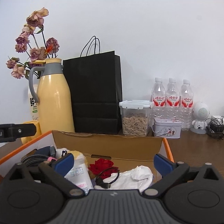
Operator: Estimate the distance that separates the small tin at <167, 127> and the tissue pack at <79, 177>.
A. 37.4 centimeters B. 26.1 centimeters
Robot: A. 37.4 centimeters
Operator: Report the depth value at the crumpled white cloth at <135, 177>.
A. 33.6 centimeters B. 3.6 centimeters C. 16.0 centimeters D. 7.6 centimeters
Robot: C. 16.0 centimeters
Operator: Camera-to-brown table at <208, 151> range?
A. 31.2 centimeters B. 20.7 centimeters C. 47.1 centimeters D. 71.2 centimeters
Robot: A. 31.2 centimeters
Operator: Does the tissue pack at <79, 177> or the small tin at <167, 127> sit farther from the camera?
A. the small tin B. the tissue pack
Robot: A. the small tin
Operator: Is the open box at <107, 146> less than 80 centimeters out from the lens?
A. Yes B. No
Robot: A. Yes
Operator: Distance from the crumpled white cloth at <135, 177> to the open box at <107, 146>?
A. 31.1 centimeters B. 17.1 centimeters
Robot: B. 17.1 centimeters
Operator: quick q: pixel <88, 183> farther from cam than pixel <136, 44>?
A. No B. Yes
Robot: A. No
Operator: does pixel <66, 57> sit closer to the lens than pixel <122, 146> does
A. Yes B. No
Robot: B. No
